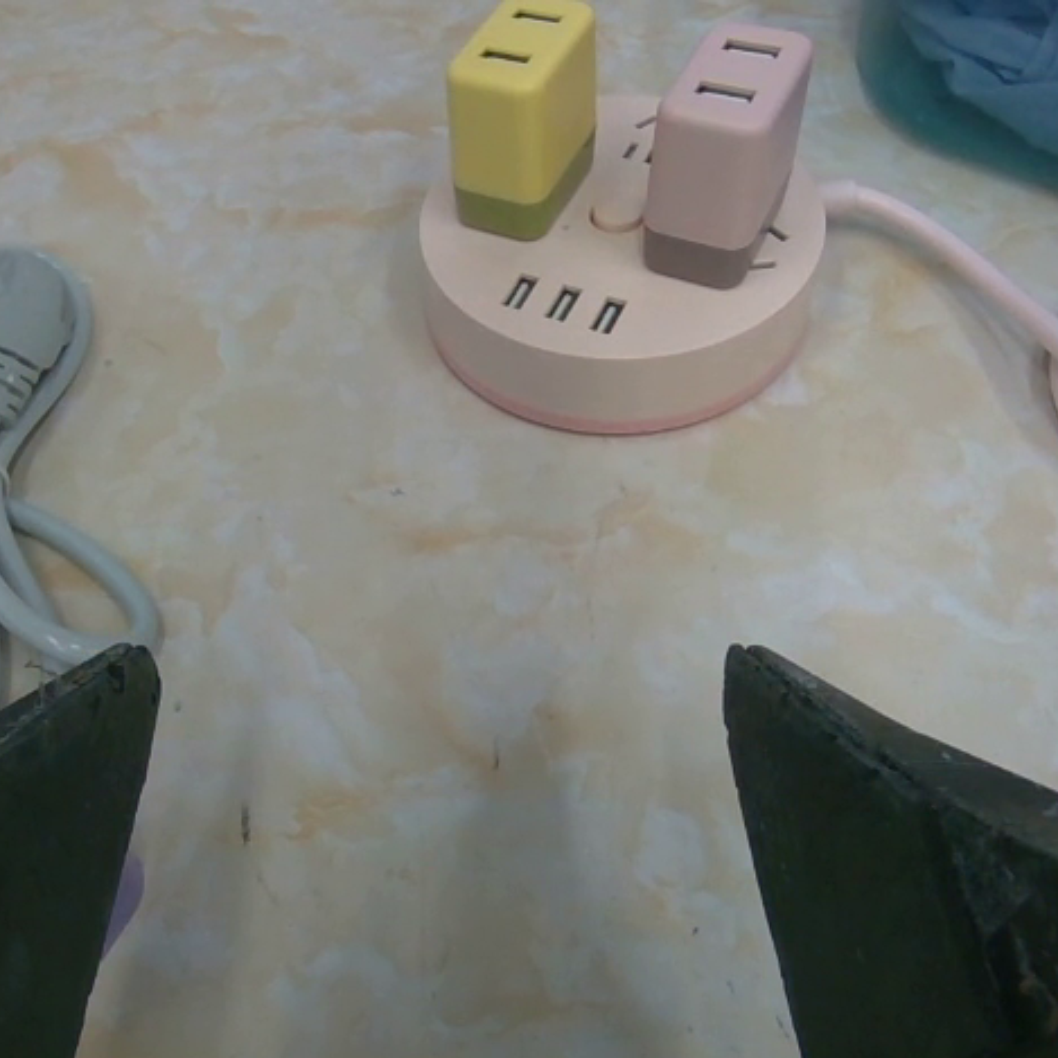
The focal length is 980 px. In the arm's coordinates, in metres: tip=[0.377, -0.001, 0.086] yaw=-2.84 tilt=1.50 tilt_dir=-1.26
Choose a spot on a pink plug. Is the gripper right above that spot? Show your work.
Pink plug: pixel (734, 100)
Where the gripper would land: (471, 827)
Gap right in the image ≈ 0.066 m
Gap up in the image ≈ 0.128 m
Image right, in the arm's axes = (cos(yaw), sin(yaw)) = (cos(-2.84), sin(-2.84)) = (-0.955, -0.297)
Image up, in the arm's axes = (-sin(yaw), cos(yaw)) = (0.297, -0.955)
Move = gap right × image right + gap up × image up = 0.066 × (-0.955, -0.297) + 0.128 × (0.297, -0.955) = (-0.025, -0.142) m
New position = tip + move = (0.377, -0.001) + (-0.025, -0.142) = (0.352, -0.143) m
Distance to move = √((-0.025)² + (-0.142)²) = 0.144 m
Lined up (within 0.02 m)? 0.144 ≥ 0.02, so no
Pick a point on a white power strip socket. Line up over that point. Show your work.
White power strip socket: pixel (601, 348)
Where the gripper would land: (471, 827)
Gap right in the image ≈ 0.036 m
Gap up in the image ≈ 0.105 m
Image right, in the arm's axes = (cos(yaw), sin(yaw)) = (cos(-2.84), sin(-2.84)) = (-0.955, -0.297)
Image up, in the arm's axes = (-sin(yaw), cos(yaw)) = (0.297, -0.955)
Move = gap right × image right + gap up × image up = 0.036 × (-0.955, -0.297) + 0.105 × (0.297, -0.955) = (-0.003, -0.111) m
New position = tip + move = (0.377, -0.001) + (-0.003, -0.111) = (0.374, -0.112) m
Distance to move = √((-0.003)² + (-0.111)²) = 0.111 m
Lined up before moving (within 0.02 m)? 0.111 ≥ 0.02, so no
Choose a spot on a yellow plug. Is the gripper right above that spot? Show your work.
Yellow plug: pixel (522, 77)
Where the gripper would land: (471, 827)
Gap right in the image ≈ 0.020 m
Gap up in the image ≈ 0.147 m
Image right, in the arm's axes = (cos(yaw), sin(yaw)) = (cos(-2.84), sin(-2.84)) = (-0.955, -0.297)
Image up, in the arm's axes = (-sin(yaw), cos(yaw)) = (0.297, -0.955)
Move = gap right × image right + gap up × image up = 0.020 × (-0.955, -0.297) + 0.147 × (0.297, -0.955) = (0.025, -0.146) m
New position = tip + move = (0.377, -0.001) + (0.025, -0.146) = (0.402, -0.147) m
Distance to move = √(0.025² + (-0.146)²) = 0.148 m
Lined up (within 0.02 m)? 0.148 ≥ 0.02, so no
